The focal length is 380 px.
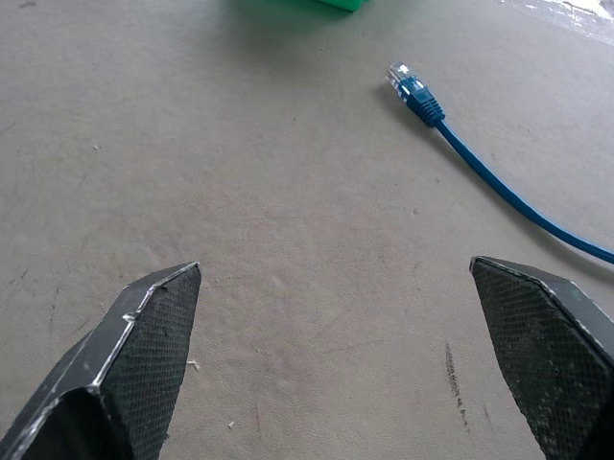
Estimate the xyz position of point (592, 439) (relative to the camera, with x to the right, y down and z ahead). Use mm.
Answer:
(46, 33, 60)

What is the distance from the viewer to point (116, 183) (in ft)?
0.555

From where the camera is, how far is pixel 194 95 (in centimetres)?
19.8

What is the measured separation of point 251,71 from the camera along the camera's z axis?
0.210 m

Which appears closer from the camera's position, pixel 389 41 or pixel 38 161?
pixel 38 161

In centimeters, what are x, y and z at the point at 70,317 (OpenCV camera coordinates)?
(-8.6, 3.3, 14.0)

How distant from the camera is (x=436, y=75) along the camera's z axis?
219mm

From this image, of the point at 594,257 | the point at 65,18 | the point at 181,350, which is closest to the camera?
the point at 181,350

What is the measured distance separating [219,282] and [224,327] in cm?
1.8

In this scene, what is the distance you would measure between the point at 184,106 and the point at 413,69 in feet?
0.432

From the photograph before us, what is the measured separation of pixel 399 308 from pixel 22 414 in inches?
4.91

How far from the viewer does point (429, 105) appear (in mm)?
197

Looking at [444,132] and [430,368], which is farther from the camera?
[444,132]

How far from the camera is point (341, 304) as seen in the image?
150 mm

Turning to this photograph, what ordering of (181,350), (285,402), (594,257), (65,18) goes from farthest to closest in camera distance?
(65,18) → (594,257) → (285,402) → (181,350)

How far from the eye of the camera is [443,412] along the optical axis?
0.132m

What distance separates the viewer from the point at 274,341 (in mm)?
141

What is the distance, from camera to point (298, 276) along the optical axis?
15.4 centimetres

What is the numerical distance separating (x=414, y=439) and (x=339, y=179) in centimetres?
11.0

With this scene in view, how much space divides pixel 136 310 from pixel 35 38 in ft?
0.725

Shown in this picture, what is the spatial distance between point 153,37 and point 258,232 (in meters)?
0.142

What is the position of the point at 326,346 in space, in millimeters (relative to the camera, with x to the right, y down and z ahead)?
(9, 43, 141)
